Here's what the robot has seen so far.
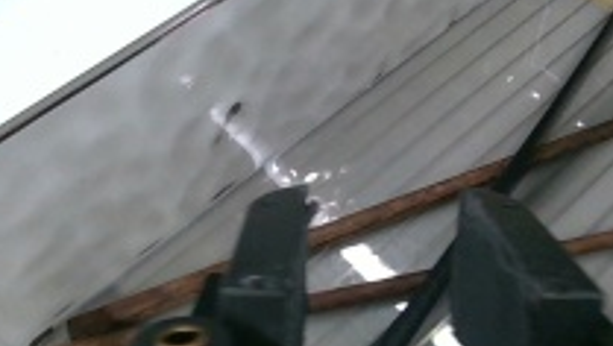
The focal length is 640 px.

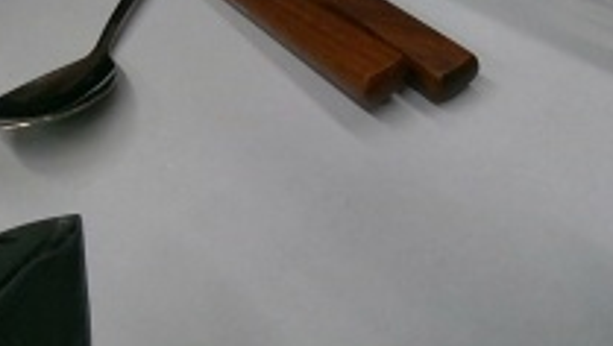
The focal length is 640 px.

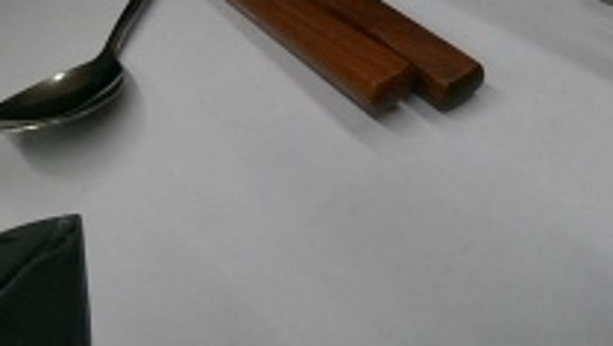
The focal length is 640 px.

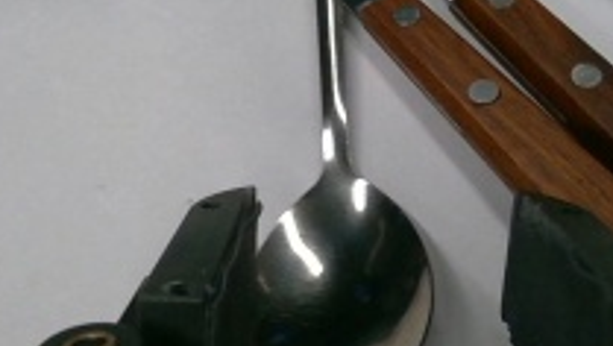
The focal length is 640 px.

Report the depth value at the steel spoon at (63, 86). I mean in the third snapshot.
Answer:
About 19.0 cm.
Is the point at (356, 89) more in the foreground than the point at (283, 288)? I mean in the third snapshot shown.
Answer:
No.
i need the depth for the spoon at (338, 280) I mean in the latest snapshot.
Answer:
It's 9.6 cm away.
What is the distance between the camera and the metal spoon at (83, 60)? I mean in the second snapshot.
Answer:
20.0 cm, roughly.
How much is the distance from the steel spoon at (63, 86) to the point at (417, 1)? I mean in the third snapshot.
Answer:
I get 11.6 cm.
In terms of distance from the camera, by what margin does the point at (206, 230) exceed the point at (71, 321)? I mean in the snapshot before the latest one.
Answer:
Approximately 8.0 cm.
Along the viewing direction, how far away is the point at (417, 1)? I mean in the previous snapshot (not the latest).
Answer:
21.3 cm from the camera.
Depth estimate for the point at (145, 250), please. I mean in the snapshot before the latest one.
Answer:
It's 15.9 cm away.
